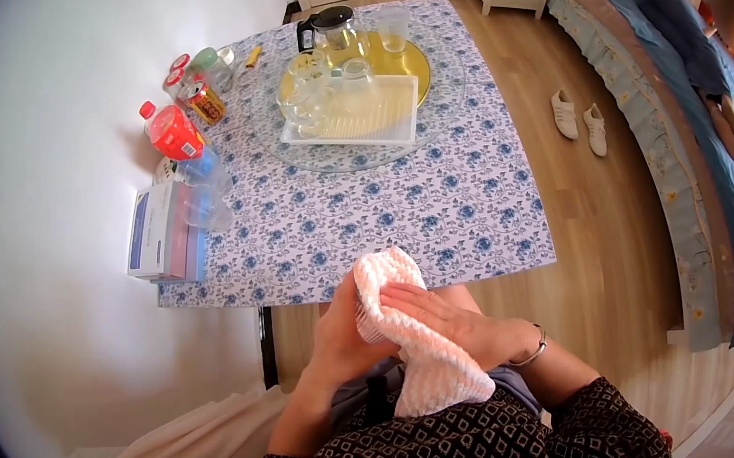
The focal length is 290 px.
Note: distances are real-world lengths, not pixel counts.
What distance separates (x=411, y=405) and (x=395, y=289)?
125 mm

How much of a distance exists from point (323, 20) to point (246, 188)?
37.3cm

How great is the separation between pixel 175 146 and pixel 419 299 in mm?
500

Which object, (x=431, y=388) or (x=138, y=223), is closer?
(x=431, y=388)

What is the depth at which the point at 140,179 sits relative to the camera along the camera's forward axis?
500mm

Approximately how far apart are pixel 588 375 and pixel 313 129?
0.581m

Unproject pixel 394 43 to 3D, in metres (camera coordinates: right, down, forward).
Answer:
(0.056, -0.411, 0.547)

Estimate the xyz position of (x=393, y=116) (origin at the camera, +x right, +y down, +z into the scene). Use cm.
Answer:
(4.8, -21.1, 51.3)

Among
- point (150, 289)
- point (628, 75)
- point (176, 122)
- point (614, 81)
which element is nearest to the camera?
point (176, 122)

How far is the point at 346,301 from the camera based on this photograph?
28.8cm

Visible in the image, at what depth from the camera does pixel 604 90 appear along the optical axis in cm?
107.2

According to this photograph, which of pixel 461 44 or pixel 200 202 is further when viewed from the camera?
pixel 461 44

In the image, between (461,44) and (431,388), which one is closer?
(431,388)

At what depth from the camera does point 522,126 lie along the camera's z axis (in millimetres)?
1182

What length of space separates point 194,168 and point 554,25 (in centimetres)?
225.5

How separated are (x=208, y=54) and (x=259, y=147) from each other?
0.342m

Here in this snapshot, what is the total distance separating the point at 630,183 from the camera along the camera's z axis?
992 mm

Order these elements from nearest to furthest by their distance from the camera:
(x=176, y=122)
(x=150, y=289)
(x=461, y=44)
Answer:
(x=176, y=122) → (x=150, y=289) → (x=461, y=44)

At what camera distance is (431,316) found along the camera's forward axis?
10.34 inches

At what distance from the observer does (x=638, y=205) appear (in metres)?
0.961

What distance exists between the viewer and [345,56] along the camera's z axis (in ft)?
1.863

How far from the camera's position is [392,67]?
603mm

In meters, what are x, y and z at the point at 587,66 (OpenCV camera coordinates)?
(1.313, -0.972, 1.162)
